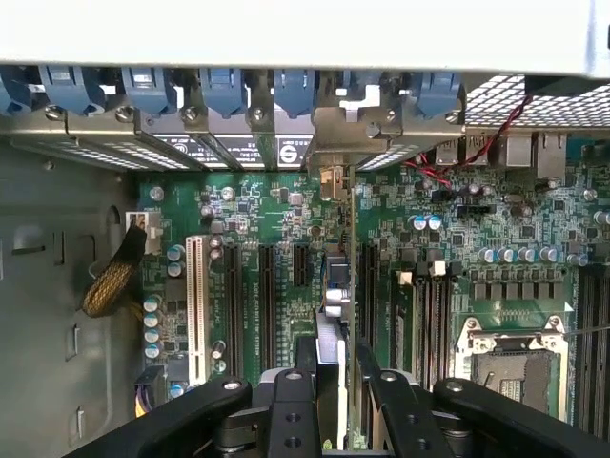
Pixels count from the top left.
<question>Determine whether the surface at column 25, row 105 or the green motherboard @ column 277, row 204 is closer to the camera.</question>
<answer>The nearer one is the surface at column 25, row 105.</answer>
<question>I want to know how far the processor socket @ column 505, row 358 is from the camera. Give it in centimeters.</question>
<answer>Close to 23.7 cm.</answer>
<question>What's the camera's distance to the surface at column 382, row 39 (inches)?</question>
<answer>2.9 in.</answer>
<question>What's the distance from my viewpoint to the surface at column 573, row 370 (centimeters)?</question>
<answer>About 24.4 cm.</answer>
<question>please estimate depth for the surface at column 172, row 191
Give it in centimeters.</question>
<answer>Estimated at 22.3 cm.</answer>
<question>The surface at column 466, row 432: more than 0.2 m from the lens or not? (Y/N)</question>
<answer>N.</answer>
